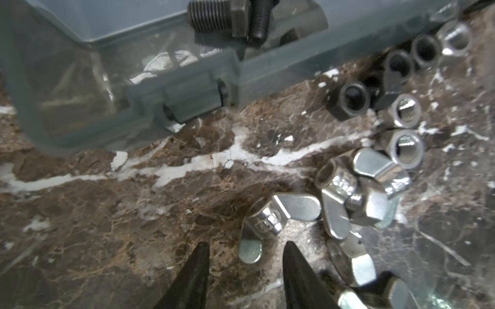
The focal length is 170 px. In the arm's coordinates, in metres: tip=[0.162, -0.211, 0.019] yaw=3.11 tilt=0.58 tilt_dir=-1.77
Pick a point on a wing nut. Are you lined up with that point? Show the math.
Wing nut: at (270, 221)
Going straight down, the gripper lands at: (242, 248)
Gap right in the image ≈ 0.013 m
Gap up in the image ≈ 0.016 m
Image right, in the arm's axes = (cos(yaw), sin(yaw)) = (cos(3.11), sin(3.11)) = (-1.000, 0.032)
Image up, in the arm's axes = (-sin(yaw), cos(yaw)) = (-0.032, -1.000)
Move = gap right × image right + gap up × image up = 0.013 × (-1.000, 0.032) + 0.016 × (-0.032, -1.000) = (-0.014, -0.016) m
Target = tip + move = (0.162, -0.211) + (-0.014, -0.016) = (0.148, -0.227) m
Length of the move = √((-0.014)² + (-0.016)²) = 0.021 m
Lined up (within 0.02 m)? 0.021 ≥ 0.02, so no
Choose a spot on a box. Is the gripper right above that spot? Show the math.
Box: at (267, 69)
Going straight down, the gripper lands at: (242, 248)
Gap right in the image ≈ 0.005 m
Gap up in the image ≈ 0.077 m
Image right, in the arm's axes = (cos(yaw), sin(yaw)) = (cos(3.11), sin(3.11)) = (-1.000, 0.032)
Image up, in the arm's axes = (-sin(yaw), cos(yaw)) = (-0.032, -1.000)
Move = gap right × image right + gap up × image up = 0.005 × (-1.000, 0.032) + 0.077 × (-0.032, -1.000) = (-0.007, -0.077) m
Target = tip + move = (0.162, -0.211) + (-0.007, -0.077) = (0.155, -0.288) m
Length of the move = √((-0.007)² + (-0.077)²) = 0.077 m
Lined up (within 0.02 m)? 0.077 ≥ 0.02, so no
